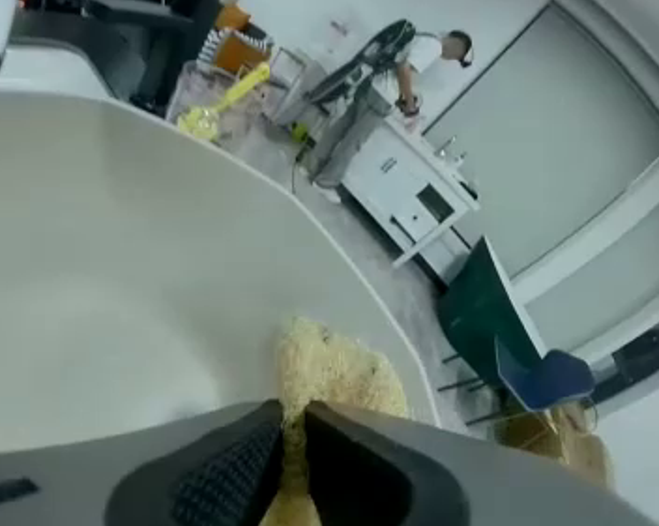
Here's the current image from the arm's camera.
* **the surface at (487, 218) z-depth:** 249.1 cm
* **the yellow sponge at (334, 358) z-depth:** 11.7 cm
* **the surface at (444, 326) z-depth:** 223.0 cm
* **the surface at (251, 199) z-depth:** 15.7 cm
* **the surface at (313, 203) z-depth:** 215.0 cm
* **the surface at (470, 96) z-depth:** 221.9 cm
